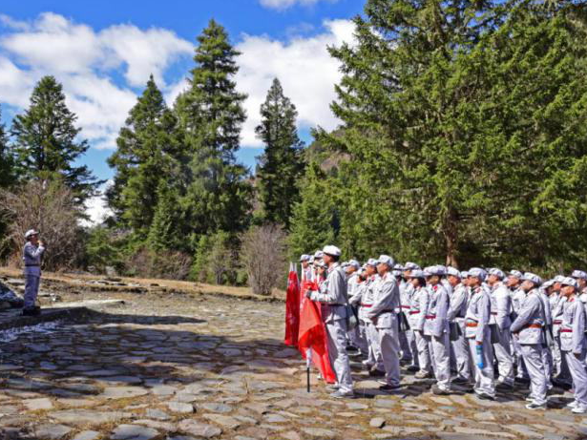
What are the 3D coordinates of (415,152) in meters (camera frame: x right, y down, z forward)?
(4.02, -2.24, 18.48)

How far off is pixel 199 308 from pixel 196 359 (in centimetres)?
928

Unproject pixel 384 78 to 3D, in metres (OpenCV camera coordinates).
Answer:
(3.25, -5.08, 20.01)

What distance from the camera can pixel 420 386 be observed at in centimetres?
864

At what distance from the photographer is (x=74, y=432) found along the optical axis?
15.5ft

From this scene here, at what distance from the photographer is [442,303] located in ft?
28.8

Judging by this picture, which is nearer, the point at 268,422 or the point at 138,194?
the point at 268,422

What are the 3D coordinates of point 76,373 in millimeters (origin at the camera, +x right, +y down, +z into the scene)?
(-2723, 1927, 6935)

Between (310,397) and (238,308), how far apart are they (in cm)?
1225

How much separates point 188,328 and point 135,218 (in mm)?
33708

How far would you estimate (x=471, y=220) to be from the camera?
1817 centimetres

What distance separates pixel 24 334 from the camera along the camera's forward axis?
373 inches

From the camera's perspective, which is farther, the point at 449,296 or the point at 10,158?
the point at 10,158

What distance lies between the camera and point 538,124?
685 inches

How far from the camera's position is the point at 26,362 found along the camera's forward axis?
24.0 feet

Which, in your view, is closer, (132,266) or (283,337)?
(283,337)

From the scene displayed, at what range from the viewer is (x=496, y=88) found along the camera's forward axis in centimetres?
1705

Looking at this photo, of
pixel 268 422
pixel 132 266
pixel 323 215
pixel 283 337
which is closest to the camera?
pixel 268 422

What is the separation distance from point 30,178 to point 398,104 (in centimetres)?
3222

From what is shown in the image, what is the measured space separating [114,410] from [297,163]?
45995mm

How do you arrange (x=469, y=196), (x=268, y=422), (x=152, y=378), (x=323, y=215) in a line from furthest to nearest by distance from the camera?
1. (x=323, y=215)
2. (x=469, y=196)
3. (x=152, y=378)
4. (x=268, y=422)

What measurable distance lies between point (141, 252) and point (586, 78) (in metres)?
26.2

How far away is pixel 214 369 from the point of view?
7969 mm
